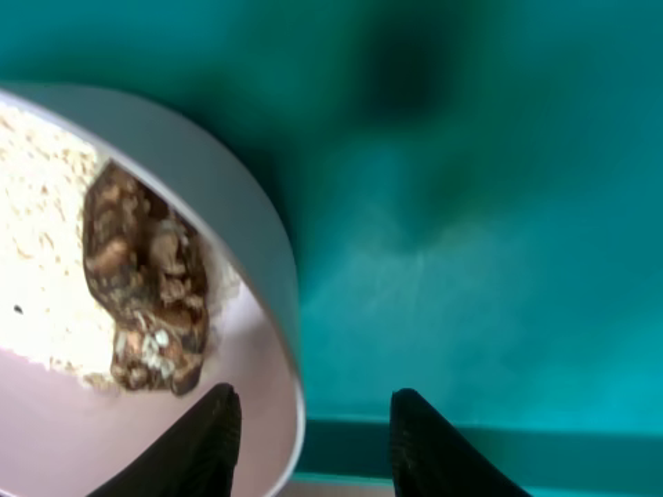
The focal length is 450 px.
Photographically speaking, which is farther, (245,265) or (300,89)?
(300,89)

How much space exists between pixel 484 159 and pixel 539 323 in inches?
2.00

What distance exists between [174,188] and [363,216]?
2.27 inches

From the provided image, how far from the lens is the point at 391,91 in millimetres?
99

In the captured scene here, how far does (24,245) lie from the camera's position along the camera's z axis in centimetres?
11.1

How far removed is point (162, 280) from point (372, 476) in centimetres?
9.9

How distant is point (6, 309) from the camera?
4.89 inches

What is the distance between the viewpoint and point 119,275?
0.09m

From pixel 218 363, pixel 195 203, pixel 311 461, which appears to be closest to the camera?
pixel 195 203

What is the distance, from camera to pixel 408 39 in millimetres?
93

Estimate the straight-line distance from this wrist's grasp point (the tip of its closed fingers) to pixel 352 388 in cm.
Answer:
5.5

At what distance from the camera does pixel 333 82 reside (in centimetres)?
10.0

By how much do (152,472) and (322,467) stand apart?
0.350ft

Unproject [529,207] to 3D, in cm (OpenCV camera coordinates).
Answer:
(4.7, -1.0, 10.8)

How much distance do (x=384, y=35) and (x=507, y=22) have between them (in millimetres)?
24

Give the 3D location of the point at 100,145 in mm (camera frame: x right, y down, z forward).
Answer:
(-33, -15, 62)

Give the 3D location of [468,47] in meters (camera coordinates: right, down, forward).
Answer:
(0.028, -0.041, 0.092)

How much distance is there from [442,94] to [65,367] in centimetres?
13.9

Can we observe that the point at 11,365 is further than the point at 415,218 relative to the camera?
Yes

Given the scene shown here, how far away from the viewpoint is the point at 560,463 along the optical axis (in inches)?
5.56

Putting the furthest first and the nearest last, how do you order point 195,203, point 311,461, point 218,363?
point 311,461, point 218,363, point 195,203

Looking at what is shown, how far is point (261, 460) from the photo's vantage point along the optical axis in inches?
4.12

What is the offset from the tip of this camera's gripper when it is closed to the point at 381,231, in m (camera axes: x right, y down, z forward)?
(0.017, -0.038, 0.022)

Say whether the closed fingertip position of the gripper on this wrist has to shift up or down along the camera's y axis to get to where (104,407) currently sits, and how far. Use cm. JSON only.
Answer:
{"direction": "down", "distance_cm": 1.8}

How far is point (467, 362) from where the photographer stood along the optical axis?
0.442ft

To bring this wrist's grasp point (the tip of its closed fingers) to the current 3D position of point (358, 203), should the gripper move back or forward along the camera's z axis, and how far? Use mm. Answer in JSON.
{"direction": "forward", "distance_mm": 19}

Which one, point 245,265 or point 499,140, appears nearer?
point 245,265
